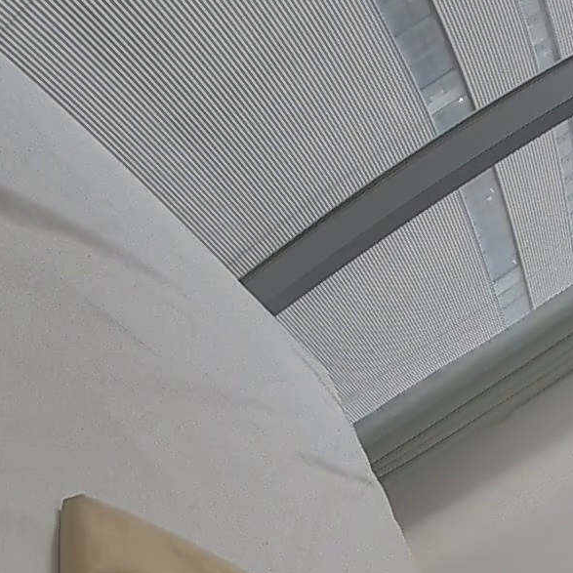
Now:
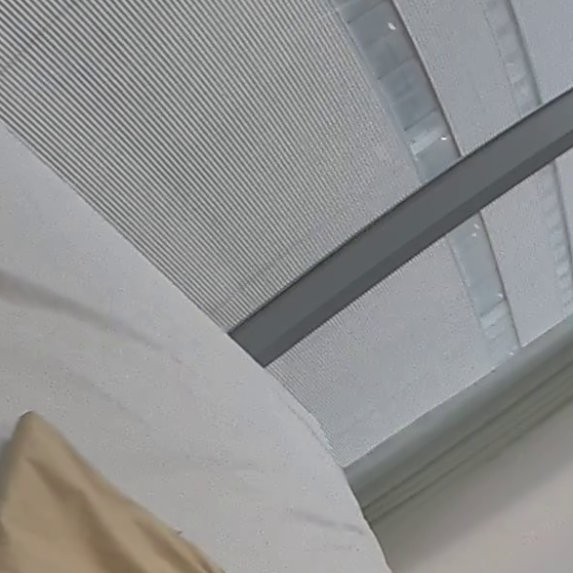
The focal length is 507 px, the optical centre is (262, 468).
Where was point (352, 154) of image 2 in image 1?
[367, 103]
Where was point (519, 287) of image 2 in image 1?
[533, 249]
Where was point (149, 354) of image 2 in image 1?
[157, 290]
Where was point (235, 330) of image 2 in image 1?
[246, 277]
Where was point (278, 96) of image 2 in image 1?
[292, 41]
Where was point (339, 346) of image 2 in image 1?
[349, 300]
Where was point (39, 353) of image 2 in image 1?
[43, 274]
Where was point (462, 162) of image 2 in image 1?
[477, 115]
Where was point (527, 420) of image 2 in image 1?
[537, 384]
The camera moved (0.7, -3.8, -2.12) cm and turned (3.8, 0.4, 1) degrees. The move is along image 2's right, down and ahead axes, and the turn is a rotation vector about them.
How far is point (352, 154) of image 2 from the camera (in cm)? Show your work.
Same point in image 1: (367, 103)
Lens distortion: too large to triangulate
Depth by eye ~ 123.1 cm
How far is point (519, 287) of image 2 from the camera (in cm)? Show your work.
Same point in image 1: (533, 249)
Lens distortion: too large to triangulate
Depth by eye ~ 165.9 cm
